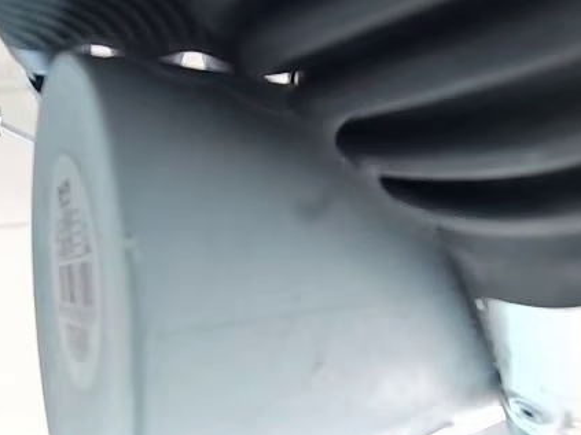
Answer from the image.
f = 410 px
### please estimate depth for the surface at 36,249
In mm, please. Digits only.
94

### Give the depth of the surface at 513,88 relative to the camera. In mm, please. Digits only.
57

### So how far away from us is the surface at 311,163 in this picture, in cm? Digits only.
6.8

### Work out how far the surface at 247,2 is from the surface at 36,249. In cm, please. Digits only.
7.4

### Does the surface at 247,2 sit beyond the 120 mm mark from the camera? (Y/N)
N

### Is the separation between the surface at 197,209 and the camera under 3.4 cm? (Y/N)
N

